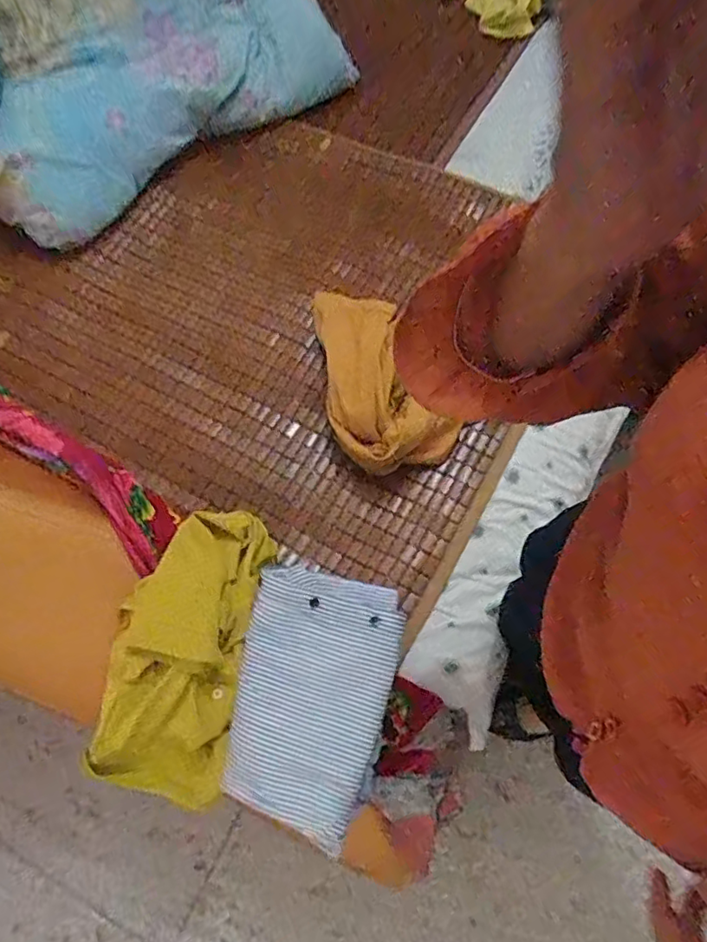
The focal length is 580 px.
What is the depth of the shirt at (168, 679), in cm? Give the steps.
Endpoints: (222, 512), (151, 795)
True size ≈ 34.9 cm
Apparent size = √((222 - 151)² + (795 - 512)²) = 292 px
Depth = focal length · true size / apparent size = 580 · 34.9 / 292 = 69.3 cm
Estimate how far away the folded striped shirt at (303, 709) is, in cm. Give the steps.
Endpoints: (339, 577), (282, 824)
True size ≈ 28.8 cm
Apparent size = √((339 - 282)² + (824 - 577)²) = 253 px
Depth = focal length · true size / apparent size = 580 · 28.8 / 253 = 66.0 cm
